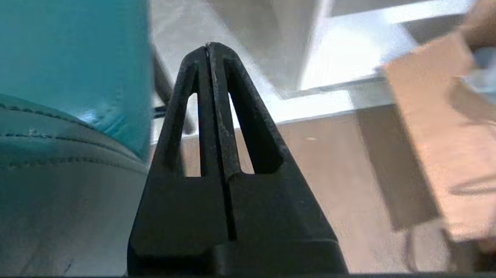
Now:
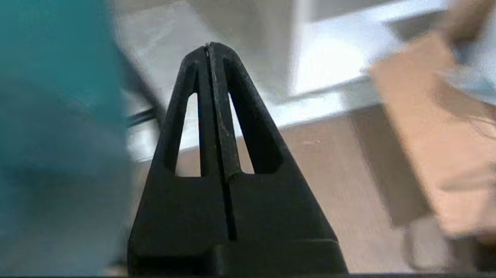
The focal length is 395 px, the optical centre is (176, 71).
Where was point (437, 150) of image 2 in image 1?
[449, 153]
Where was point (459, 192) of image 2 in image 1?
[468, 196]
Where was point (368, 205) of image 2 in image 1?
[371, 205]
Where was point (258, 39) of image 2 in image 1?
[269, 32]
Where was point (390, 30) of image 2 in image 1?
[406, 32]
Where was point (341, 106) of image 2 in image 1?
[349, 105]
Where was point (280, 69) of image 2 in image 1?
[291, 62]
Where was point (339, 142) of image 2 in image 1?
[344, 141]
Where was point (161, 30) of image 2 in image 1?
[170, 16]
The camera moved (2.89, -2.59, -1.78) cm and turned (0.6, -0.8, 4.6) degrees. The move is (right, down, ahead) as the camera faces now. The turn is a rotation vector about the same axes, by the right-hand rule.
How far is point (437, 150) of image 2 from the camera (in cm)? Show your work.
Same point in image 1: (449, 153)
Lens distortion: too large to triangulate
Depth ≈ 60.2 cm
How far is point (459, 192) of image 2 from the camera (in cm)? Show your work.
Same point in image 1: (468, 196)
Lens distortion: too large to triangulate
Depth ≈ 56.9 cm
